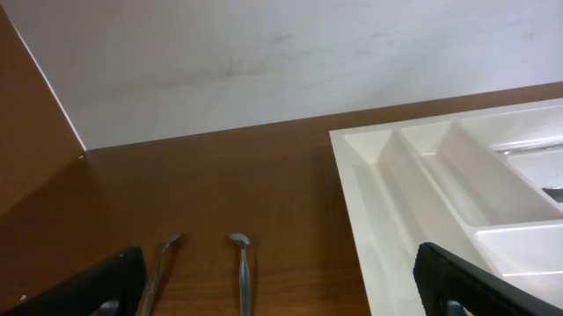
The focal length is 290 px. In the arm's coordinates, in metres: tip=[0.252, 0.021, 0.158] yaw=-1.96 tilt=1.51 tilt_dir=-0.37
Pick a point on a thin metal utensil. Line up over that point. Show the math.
Thin metal utensil: pixel (239, 237)
Spot straight below the gripper: below the image
Gap right in the image ≈ -0.079 m
Gap up in the image ≈ 0.179 m
Image right, in the arm's axes = (cos(yaw), sin(yaw)) = (cos(-1.96), sin(-1.96)) = (-0.379, -0.925)
Image up, in the arm's axes = (-sin(yaw), cos(yaw)) = (0.925, -0.379)
Move = gap right × image right + gap up × image up = -0.079 × (-0.379, -0.925) + 0.179 × (0.925, -0.379) = (0.196, 0.005) m
Goal = tip + move = (0.252, 0.021) + (0.196, 0.005) = (0.448, 0.026) m
Length of the move = √(0.196² + 0.005²) = 0.196 m
Lined up already (within 0.02 m)? 0.196 ≥ 0.02, so no
